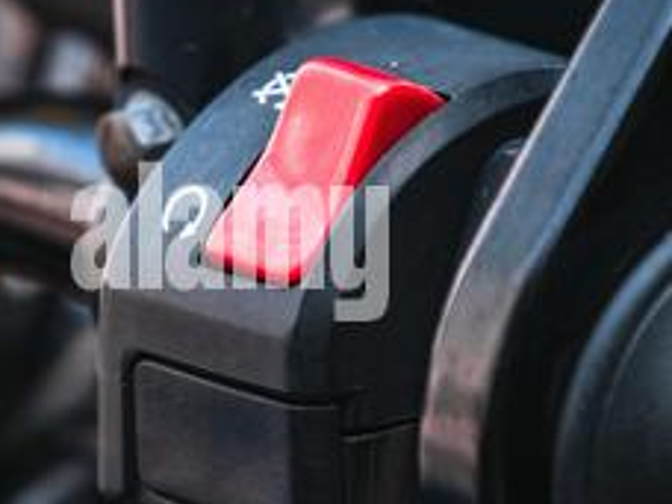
The black plastic housing at x=313, y=390 lies at roughly 343 mm from the camera.
